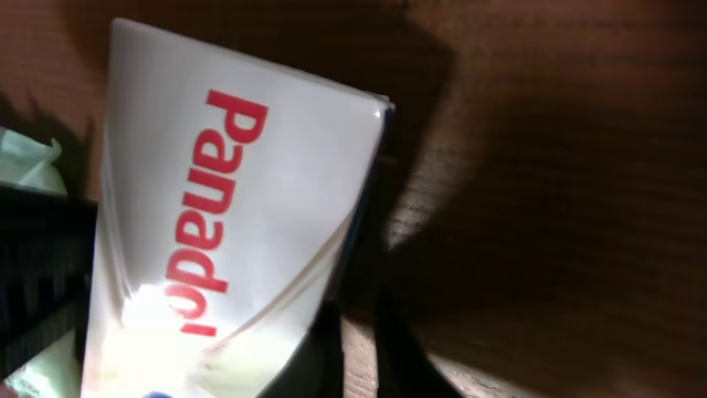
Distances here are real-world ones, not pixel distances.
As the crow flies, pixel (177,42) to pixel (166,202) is 28mm.
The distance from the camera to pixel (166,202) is 67mm.
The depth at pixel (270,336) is 76mm.
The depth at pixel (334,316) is 82mm.
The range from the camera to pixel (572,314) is 77mm.
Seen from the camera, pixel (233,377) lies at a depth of 79mm.
